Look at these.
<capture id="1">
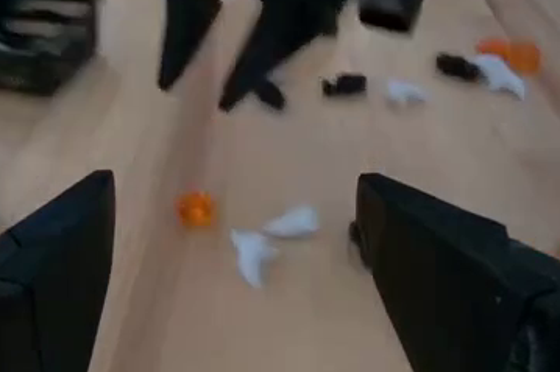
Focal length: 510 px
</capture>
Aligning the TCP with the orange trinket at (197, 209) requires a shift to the left.
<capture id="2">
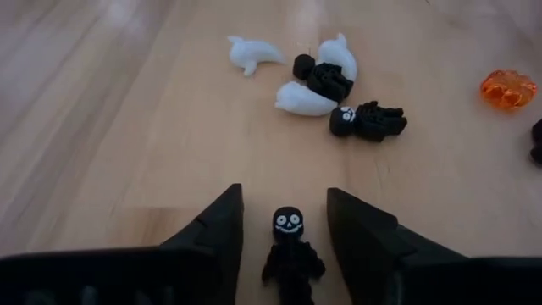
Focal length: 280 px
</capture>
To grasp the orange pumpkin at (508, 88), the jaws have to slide right.
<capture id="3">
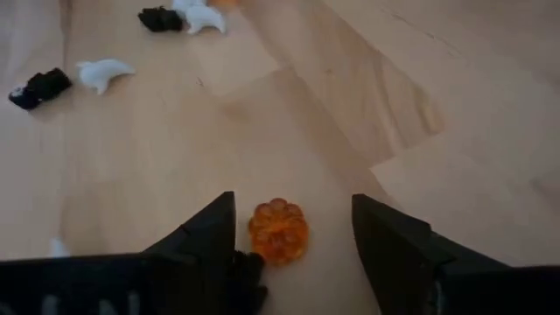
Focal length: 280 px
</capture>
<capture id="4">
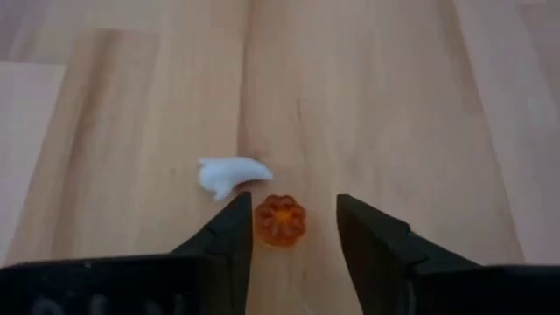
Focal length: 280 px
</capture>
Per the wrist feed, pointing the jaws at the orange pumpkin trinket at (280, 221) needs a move down.
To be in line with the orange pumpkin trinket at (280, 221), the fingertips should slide 1.1 centimeters left.
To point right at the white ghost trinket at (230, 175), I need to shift 3.4 centimeters left and 0.5 centimeters up.
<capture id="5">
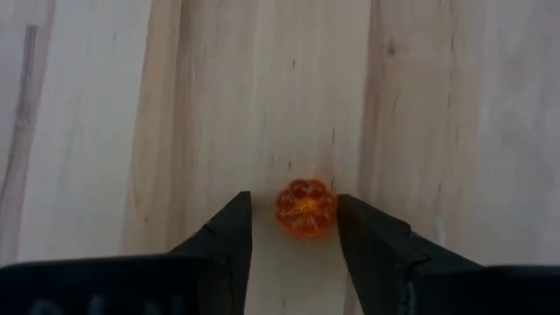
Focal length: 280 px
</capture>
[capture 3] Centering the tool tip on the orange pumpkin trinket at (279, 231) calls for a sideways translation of 1.1 centimeters left.
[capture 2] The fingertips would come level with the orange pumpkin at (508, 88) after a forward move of 3.4 centimeters.
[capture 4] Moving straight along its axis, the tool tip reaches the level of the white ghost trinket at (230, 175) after 2.2 centimeters.
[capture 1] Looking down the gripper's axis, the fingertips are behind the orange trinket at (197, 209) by 17.6 centimeters.
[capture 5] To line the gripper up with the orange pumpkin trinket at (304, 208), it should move 0.2 centimeters left and 0.4 centimeters up.
